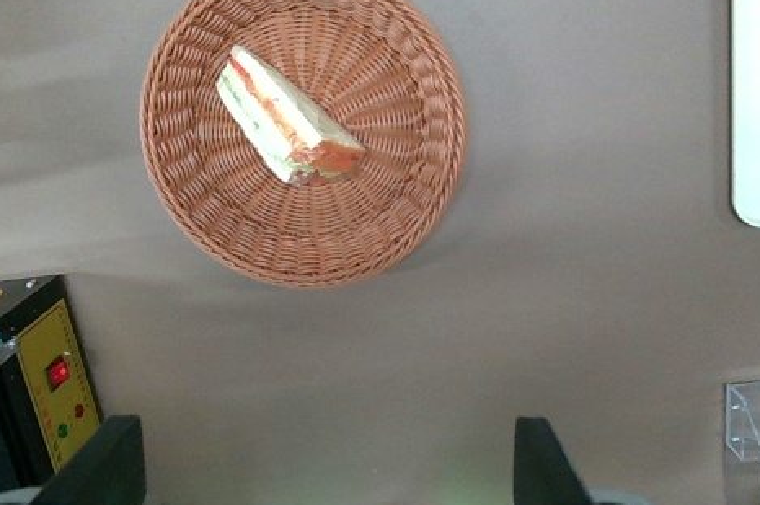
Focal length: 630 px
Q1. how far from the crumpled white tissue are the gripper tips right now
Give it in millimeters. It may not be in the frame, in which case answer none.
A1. none

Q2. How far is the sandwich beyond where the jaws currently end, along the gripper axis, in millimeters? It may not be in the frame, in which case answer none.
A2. 364 mm.

